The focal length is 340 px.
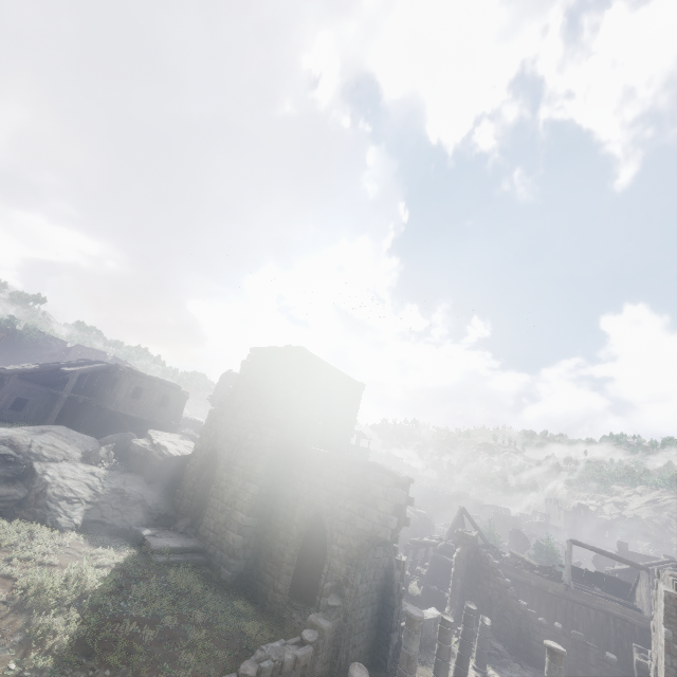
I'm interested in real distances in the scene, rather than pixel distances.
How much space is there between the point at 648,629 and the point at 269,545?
26.3 m

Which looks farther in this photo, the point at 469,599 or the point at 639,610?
the point at 639,610

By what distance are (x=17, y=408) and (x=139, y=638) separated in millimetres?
27280

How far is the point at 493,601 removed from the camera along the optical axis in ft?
71.9

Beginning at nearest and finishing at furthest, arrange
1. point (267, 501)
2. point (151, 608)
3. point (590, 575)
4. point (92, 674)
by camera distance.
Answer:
1. point (92, 674)
2. point (151, 608)
3. point (267, 501)
4. point (590, 575)

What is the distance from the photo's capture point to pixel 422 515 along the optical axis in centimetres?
4784

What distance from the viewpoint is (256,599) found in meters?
13.8

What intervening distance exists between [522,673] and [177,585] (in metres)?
19.2

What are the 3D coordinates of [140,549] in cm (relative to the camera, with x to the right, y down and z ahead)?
(-810, 862, 1382)

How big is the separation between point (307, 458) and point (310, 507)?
2016 millimetres

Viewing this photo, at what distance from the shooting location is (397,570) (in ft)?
47.3

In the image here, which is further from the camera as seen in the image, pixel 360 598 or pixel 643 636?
pixel 643 636

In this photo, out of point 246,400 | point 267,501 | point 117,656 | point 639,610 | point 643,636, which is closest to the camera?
point 117,656

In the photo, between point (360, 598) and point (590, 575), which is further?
point (590, 575)

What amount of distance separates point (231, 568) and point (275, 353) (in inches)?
380

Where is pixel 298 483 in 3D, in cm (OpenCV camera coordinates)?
(-176, 645, 1502)

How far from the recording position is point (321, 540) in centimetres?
1673

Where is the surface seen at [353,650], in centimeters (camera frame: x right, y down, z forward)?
(56, 1130, 1228)

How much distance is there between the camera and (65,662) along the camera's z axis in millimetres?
7582

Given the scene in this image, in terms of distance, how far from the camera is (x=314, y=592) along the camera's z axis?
1579 cm

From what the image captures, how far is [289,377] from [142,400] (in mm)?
15850

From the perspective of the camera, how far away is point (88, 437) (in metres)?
20.2

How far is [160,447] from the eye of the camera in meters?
18.4
